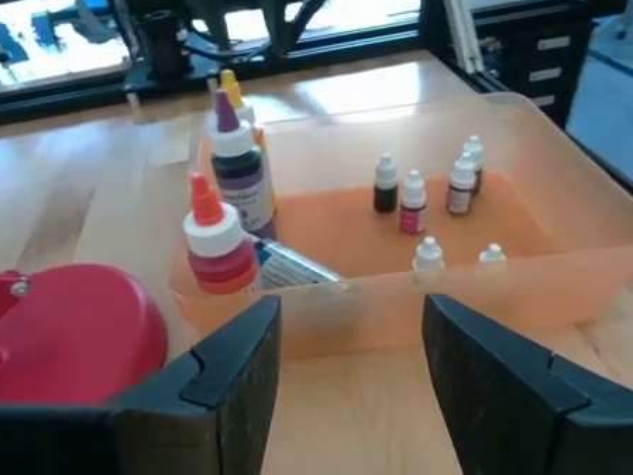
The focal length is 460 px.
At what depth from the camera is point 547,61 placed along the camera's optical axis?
0.672 m

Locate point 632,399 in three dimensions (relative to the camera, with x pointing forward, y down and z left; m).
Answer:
(0.061, 0.021, -0.042)

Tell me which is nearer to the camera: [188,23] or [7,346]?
[7,346]

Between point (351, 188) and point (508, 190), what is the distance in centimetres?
12.9

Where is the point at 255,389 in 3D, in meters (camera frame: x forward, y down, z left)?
(0.077, 0.026, 0.010)

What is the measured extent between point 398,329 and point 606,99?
2507 mm

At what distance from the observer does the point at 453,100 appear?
37.1 centimetres

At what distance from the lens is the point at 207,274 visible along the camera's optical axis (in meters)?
0.227

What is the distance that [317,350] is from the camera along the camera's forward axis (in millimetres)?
265

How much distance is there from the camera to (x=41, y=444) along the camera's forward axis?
0.034m

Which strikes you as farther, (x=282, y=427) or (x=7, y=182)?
(x=7, y=182)

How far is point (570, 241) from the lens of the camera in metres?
0.317

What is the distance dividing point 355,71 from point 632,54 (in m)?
2.779

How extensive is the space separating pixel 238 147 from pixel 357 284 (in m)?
0.129

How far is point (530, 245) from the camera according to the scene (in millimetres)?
328

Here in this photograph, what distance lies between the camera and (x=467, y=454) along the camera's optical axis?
0.084 meters

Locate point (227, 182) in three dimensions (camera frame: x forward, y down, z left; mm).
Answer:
(304, -37, 60)

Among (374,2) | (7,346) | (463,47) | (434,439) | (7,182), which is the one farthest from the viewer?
(374,2)

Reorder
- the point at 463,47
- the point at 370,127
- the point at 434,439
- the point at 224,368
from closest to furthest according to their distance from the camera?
the point at 224,368 → the point at 434,439 → the point at 370,127 → the point at 463,47

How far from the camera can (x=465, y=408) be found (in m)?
0.084

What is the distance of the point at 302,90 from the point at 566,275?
1.406 ft

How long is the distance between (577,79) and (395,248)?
548 mm

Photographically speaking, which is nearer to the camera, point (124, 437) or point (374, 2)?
point (124, 437)
